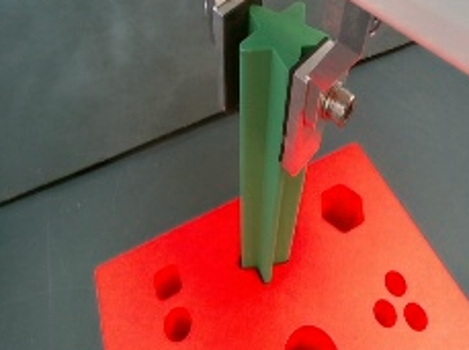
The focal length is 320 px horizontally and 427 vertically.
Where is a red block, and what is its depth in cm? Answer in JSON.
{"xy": [257, 342], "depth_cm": 20.5}
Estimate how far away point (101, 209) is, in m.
0.316
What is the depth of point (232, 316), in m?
0.213
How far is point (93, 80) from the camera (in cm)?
32.6
